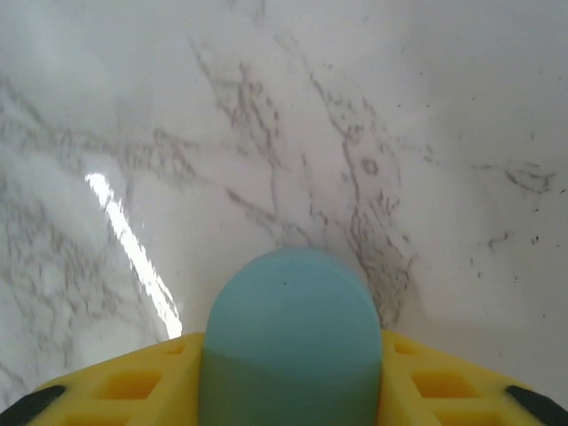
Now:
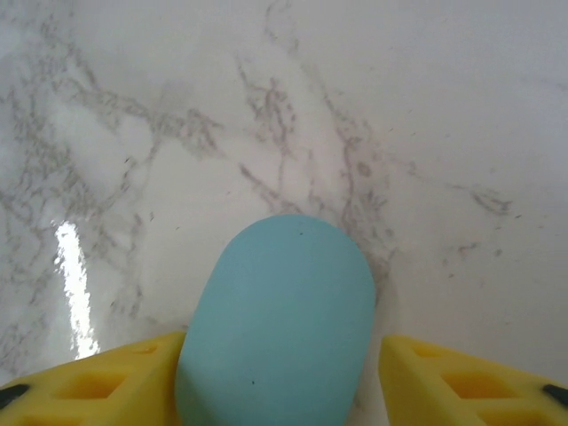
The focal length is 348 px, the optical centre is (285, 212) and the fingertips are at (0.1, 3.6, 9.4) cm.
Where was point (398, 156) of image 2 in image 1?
[410, 140]
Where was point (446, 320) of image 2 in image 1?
[474, 323]
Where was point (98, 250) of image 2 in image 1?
[108, 308]
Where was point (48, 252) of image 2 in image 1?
[62, 317]
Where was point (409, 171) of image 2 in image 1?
[425, 157]
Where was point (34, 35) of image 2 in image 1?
out of view
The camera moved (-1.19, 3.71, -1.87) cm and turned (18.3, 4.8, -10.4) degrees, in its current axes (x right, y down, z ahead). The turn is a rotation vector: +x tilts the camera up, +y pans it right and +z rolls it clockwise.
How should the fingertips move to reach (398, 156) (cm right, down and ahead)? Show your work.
Same point in image 1: (410, 140)
Lens distortion: small
With the camera's turn undone = (410, 140) rotated by (-18.3, -4.8, 10.4) degrees = (378, 273)
Shift in y = 273 - 156 = 117 px
Pixels from centre = 273 - 212 = 61 px
Depth = (focal length × move down - pixels from centre × move ahead) / shift = (348 × 3.71 - 61 × (-1.87)) / 117 = (1291.08 - (-114.07)) / 117 = 1405.15 / 117 = 12.0 cm
Right of the camera = (x - centre x) × depth / focal length = (398 - 285) × 12.0 / 348 = 3.9 cm
Down from the camera = (y - centre y) × depth / focal length = (156 - 212) × 12.0 / 348 = -1.9 cm
Offset = (right, down, depth) - fingertips = (3.9, -1.9, 12.0) - (0.1, 3.6, 9.4) = (3.8, -5.5, 2.6) cm
Would the fingertips close on that exact spot? no
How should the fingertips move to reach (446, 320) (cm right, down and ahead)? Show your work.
Same point in image 1: (474, 323)
Lens distortion: small
With the camera's turn undone = (474, 323) rotated by (-18.3, -4.8, 10.4) degrees = (432, 493)
Shift in y = 493 - 320 = 173 px
Pixels from centre = 493 - 212 = 281 px
Depth = (focal length × move down - pixels from centre × move ahead) / shift = (348 × 3.71 - 281 × (-1.87)) / 173 = (1291.08 - (-525.47)) / 173 = 1816.55 / 173 = 10.5 cm
Right of the camera = (x - centre x) × depth / focal length = (446 - 285) × 10.5 / 348 = 4.9 cm
Down from the camera = (y - centre y) × depth / focal length = (320 - 212) × 10.5 / 348 = 3.3 cm
Offset = (right, down, depth) - fingertips = (4.9, 3.3, 10.5) - (0.1, 3.6, 9.4) = (4.8, -0.3, 1.1) cm
Would the fingertips close on that exact spot? maybe
